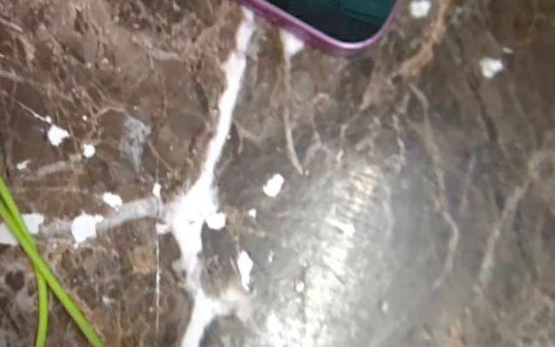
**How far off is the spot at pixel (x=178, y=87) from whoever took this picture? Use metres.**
Roughly 0.135 metres from the viewpoint.

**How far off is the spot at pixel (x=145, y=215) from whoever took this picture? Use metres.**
Roughly 0.130 metres from the viewpoint.

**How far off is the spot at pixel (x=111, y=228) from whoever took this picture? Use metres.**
Roughly 0.127 metres from the viewpoint.

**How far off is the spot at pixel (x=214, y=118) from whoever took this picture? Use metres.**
Roughly 0.137 metres from the viewpoint.

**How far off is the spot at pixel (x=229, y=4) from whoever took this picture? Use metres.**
Roughly 0.141 metres from the viewpoint.

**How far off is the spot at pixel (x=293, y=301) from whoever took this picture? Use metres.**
Roughly 0.140 metres from the viewpoint.

